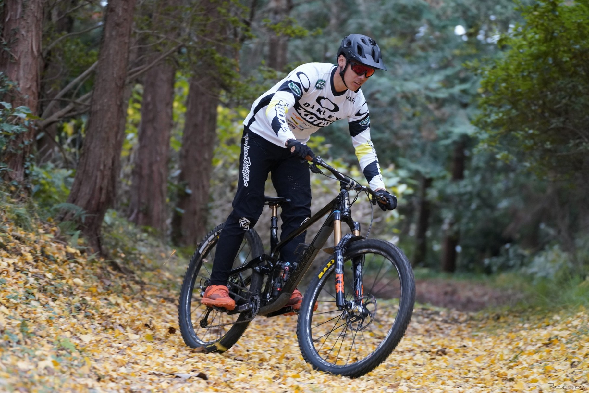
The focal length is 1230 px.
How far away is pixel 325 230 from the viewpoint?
8609mm

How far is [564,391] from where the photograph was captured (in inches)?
318

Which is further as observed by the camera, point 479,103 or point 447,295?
point 447,295

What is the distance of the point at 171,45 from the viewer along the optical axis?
14.6 metres

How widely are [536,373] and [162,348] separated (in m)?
2.88

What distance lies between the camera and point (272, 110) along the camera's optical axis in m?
8.53

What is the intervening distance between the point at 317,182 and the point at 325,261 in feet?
40.6

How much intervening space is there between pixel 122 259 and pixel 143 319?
10.8ft

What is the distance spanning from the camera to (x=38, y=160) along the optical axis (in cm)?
1516

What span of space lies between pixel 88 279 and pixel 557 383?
4.84m

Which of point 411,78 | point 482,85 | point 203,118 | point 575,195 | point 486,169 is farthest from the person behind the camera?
point 486,169

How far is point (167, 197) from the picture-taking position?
21.8 meters

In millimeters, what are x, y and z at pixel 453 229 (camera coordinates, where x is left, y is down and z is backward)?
(-5824, 1197, -45031)

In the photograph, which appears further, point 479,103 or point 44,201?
point 479,103

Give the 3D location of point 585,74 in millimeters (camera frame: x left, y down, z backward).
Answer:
(-3457, -1453, -14586)

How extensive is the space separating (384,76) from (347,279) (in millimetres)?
23660

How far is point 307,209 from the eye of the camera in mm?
9531

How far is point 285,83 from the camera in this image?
884cm

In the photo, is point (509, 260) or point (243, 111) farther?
point (509, 260)

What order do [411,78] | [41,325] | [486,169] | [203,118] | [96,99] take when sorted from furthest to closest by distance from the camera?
1. [486,169]
2. [411,78]
3. [203,118]
4. [96,99]
5. [41,325]

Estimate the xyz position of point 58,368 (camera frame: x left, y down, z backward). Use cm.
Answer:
(127, 92, -660)

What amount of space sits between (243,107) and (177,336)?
6.85m

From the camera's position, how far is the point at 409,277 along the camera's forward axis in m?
7.51
